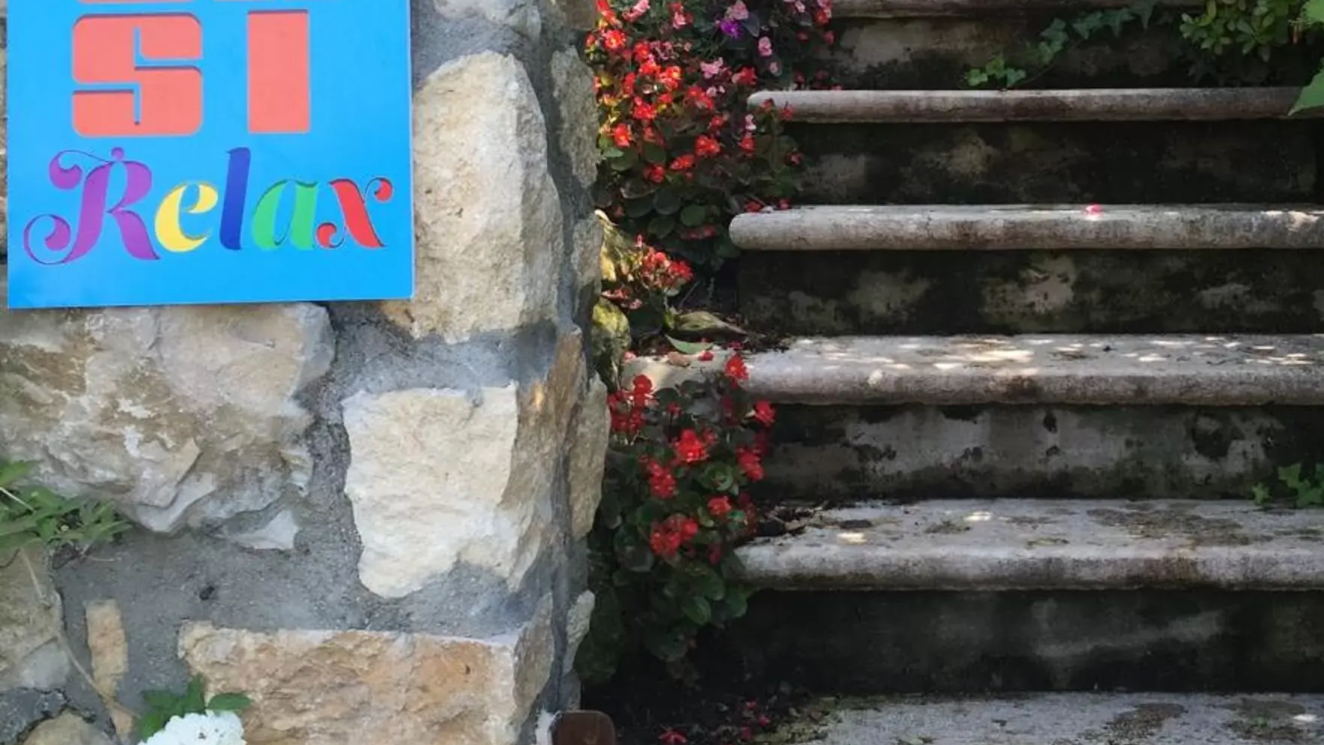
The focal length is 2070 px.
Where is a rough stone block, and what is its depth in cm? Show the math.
Location: (377, 706)
Edge pixels: (188, 665), (526, 710)
Size in the image = sqrt((526 - 188)^2 + (710 - 665)^2) = 341 px
Physical size ≈ 29.5 cm
Depth = focal length * physical size / size in the image = 2070 * 29.5 / 341 = 179.1 cm
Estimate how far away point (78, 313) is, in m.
1.785
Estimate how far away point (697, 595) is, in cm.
262.0
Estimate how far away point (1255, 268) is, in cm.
327.1
